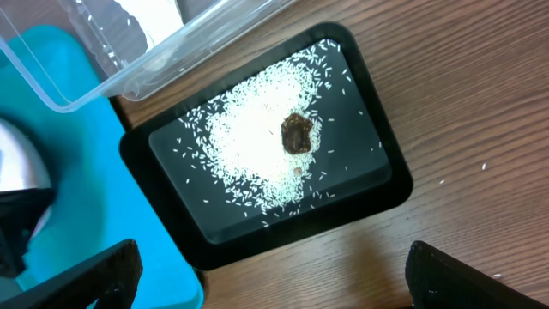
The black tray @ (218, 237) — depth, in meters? Depth: 0.369 meters.
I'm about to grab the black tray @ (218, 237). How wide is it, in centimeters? Approximately 28.4 centimeters.
